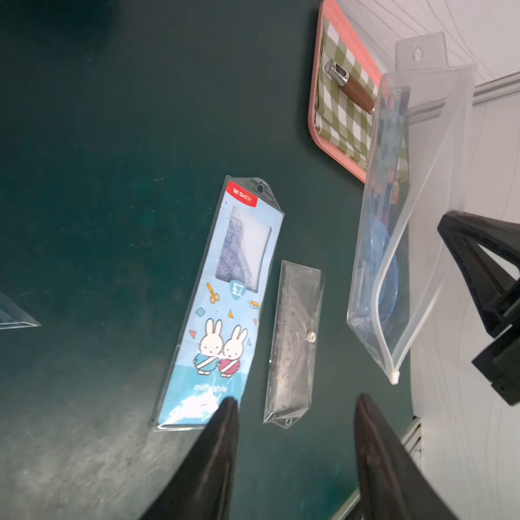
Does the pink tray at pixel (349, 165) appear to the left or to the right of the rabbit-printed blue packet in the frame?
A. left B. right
B
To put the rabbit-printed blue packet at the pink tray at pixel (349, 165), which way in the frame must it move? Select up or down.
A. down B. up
B
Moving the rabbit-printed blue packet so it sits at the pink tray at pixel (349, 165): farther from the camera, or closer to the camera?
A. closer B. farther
B
